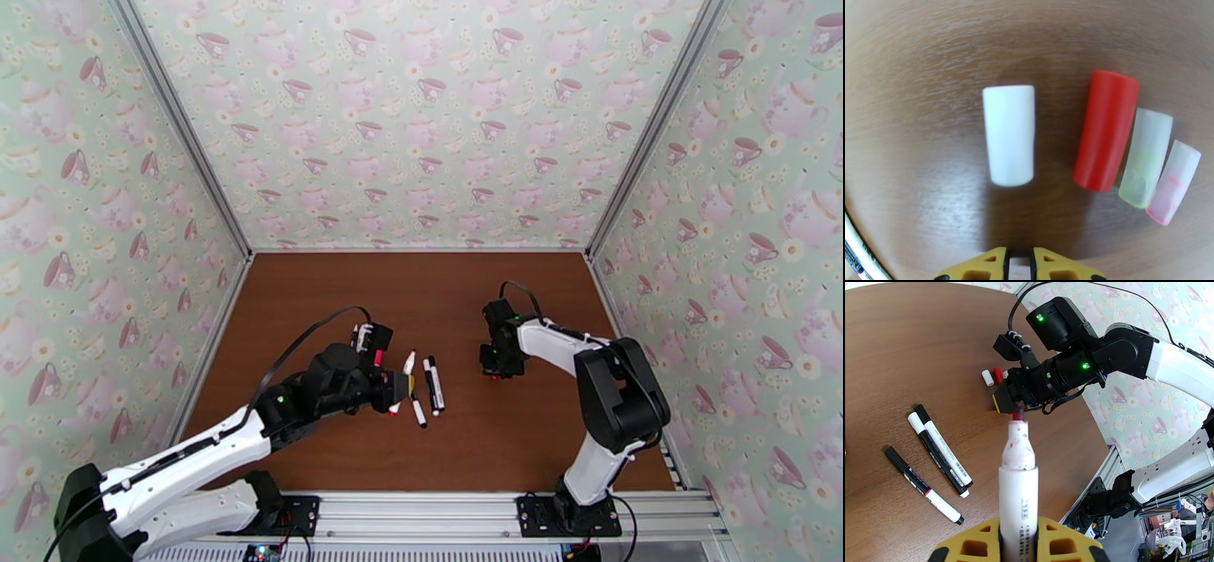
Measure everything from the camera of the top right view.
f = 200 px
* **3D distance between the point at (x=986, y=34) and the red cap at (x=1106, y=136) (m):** 0.057
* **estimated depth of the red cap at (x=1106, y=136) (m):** 0.058
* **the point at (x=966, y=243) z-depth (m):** 0.094
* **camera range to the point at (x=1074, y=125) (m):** 0.071
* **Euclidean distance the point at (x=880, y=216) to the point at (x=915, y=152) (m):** 0.066
